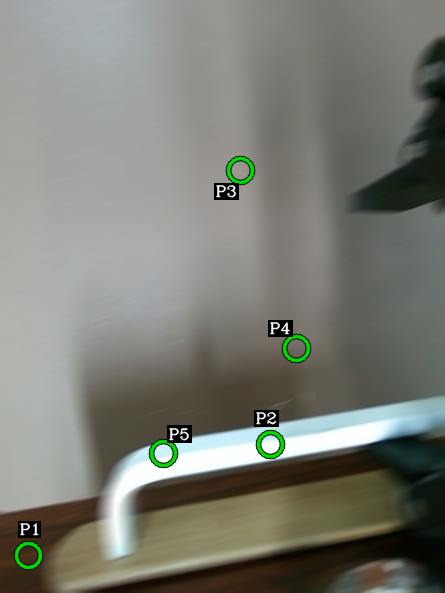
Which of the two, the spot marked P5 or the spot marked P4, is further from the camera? the spot marked P4
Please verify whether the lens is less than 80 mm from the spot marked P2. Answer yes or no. no
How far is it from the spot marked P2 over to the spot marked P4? 163 mm
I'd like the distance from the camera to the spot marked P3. 264 mm
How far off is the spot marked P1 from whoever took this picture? 139 mm
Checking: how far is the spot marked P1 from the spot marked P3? 246 mm
